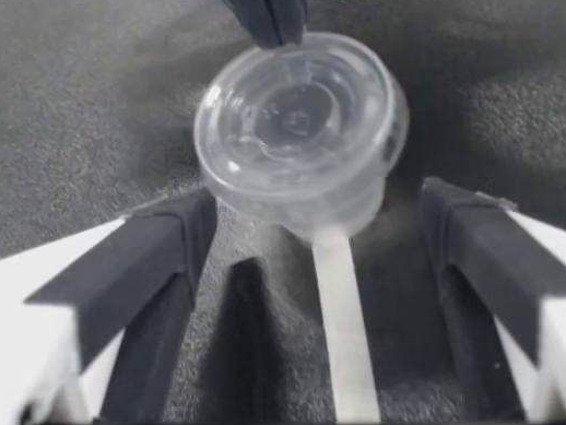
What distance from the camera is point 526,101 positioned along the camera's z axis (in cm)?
16.6

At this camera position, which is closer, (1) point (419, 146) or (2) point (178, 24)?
(1) point (419, 146)

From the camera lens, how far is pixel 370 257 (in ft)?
0.521

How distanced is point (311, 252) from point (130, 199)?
0.172 feet

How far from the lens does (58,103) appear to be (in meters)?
0.206

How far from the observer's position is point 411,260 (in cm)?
15.6

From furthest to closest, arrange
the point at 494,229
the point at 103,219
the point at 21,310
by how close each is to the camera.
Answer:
the point at 103,219 → the point at 494,229 → the point at 21,310

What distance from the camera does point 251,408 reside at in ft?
0.493

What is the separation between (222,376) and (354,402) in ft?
0.099

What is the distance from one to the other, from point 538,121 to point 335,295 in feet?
0.208

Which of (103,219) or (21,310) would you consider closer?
(21,310)

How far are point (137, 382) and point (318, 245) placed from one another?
7.6cm

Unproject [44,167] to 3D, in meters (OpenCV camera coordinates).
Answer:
(-0.067, -0.013, 0.196)

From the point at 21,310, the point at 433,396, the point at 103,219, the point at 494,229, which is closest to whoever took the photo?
the point at 21,310

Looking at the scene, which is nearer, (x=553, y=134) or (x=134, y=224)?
(x=134, y=224)

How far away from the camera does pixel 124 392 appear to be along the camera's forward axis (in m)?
0.093

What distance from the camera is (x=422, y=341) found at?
0.483 feet

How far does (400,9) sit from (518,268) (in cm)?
12.8

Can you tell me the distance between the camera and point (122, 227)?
9.7cm

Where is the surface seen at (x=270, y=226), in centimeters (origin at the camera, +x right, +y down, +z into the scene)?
(-0.3, 0.3, 16.9)

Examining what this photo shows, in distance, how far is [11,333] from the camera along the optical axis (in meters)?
0.065

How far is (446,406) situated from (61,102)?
13.8 cm

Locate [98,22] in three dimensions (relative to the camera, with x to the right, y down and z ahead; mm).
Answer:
(-57, -59, 217)
